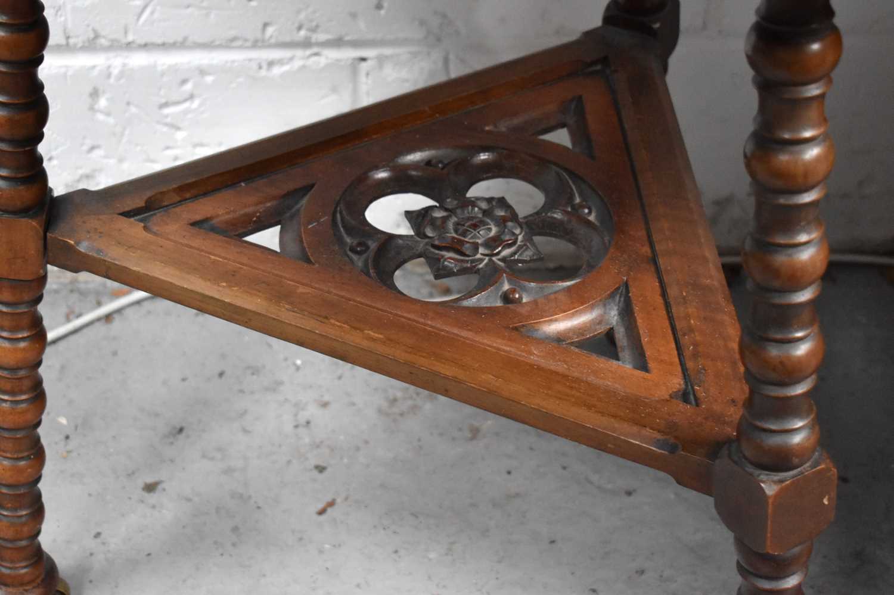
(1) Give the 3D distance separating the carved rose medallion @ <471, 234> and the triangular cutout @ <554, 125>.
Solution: about 0.13 m
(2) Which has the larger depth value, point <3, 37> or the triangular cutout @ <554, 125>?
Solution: the triangular cutout @ <554, 125>
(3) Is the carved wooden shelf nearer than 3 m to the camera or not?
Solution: yes
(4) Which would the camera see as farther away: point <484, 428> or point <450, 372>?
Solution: point <484, 428>
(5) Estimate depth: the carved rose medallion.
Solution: about 1.21 m
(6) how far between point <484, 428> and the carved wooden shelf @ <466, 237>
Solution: about 0.27 m
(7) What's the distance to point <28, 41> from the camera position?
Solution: about 1.10 m
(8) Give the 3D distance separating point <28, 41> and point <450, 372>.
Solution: about 0.33 m
